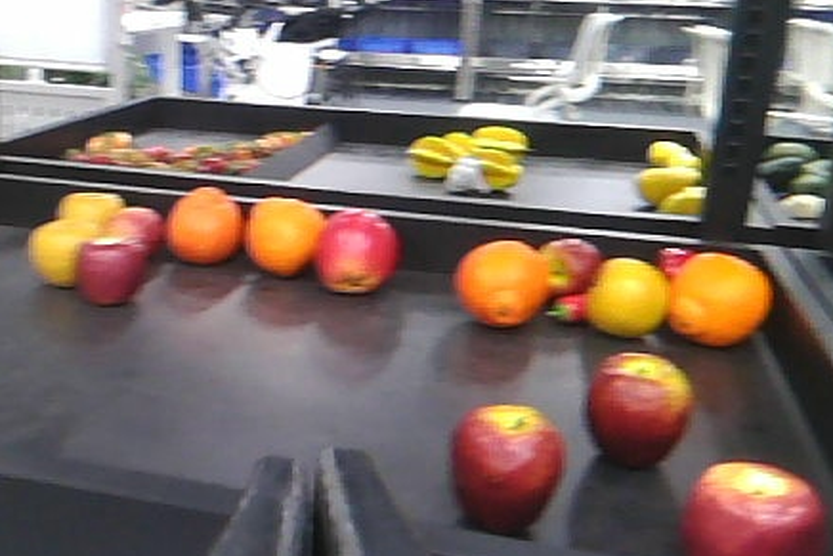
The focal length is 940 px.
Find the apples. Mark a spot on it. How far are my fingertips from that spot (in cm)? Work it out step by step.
Where the fingertips would meet: at (313, 521), depth ≈ 12.0 cm
Apples: at (507, 465), depth ≈ 60.0 cm
Forward = object depth − fingertip depth = 60.0 − 12.0 = 48.0 cm
Right of the fingertips ≈ 12.4 cm
Down from the fingertips ≈ 8.3 cm
Total distance = √(forward² + right² + down²) = √(48.0² + 12.4² + 8.3²) = 50.3 cm
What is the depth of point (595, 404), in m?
0.718
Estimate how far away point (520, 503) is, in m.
0.602
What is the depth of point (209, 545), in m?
0.531
